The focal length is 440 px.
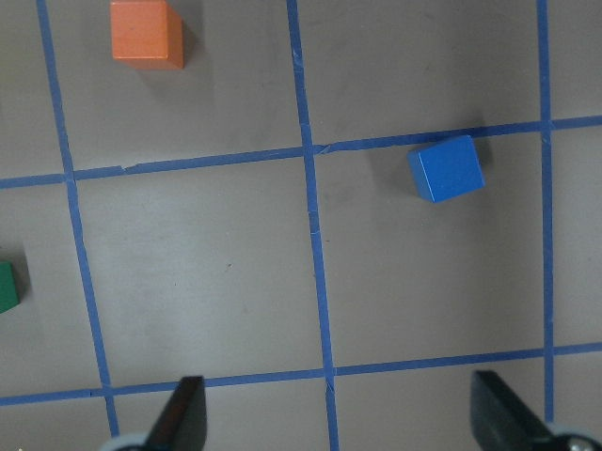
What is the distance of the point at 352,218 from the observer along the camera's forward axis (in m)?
0.45

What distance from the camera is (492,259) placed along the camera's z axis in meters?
0.46

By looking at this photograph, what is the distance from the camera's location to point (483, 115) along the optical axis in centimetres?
43.3

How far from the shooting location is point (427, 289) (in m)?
0.46

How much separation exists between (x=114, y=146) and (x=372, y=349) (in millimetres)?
344

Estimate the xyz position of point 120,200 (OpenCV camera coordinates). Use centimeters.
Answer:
(-18.8, -2.6, 45.1)

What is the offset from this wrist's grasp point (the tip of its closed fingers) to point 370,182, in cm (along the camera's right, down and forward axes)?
(5.7, -10.1, 28.5)

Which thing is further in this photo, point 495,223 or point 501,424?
point 495,223

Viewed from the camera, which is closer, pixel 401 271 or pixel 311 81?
pixel 311 81

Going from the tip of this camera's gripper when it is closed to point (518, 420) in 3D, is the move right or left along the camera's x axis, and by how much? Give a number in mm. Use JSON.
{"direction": "right", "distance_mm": 44}

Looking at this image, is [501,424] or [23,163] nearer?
[501,424]

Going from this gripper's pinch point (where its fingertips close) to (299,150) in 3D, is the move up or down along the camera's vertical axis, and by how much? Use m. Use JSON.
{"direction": "up", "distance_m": 0.133}

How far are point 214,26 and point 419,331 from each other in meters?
0.37

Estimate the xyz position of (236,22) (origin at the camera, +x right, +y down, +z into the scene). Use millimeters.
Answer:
(-64, -197, 423)

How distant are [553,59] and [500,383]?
1.326 ft

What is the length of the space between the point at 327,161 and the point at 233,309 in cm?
18.6

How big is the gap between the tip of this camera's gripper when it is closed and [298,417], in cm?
36.2

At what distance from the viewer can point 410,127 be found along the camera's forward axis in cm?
43.6

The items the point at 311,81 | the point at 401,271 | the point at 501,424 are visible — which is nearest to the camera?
the point at 501,424

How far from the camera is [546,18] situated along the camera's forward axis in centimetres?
41.8

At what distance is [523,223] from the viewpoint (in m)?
0.45

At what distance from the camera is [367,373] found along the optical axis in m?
0.48

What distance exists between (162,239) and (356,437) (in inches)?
12.06

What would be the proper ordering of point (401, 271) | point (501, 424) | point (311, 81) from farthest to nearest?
1. point (401, 271)
2. point (311, 81)
3. point (501, 424)

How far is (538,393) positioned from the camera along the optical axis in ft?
1.57

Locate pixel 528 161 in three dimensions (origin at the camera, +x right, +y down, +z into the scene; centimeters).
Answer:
(22.7, -6.5, 44.0)

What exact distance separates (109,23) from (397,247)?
362 mm
